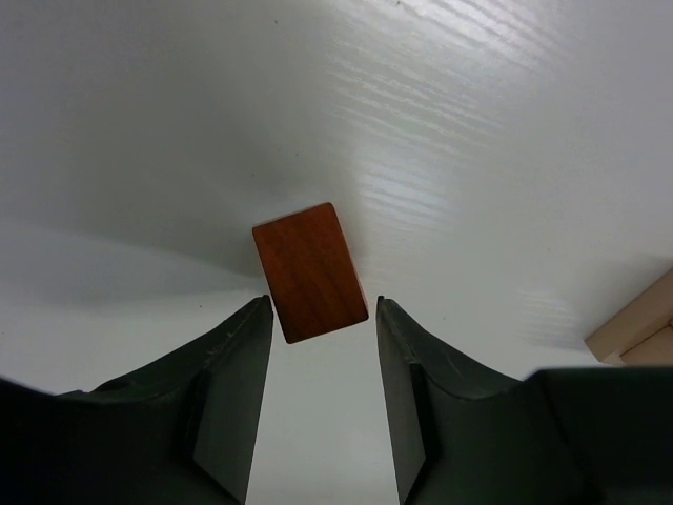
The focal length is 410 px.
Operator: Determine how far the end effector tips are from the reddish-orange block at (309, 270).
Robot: 1.8 cm.
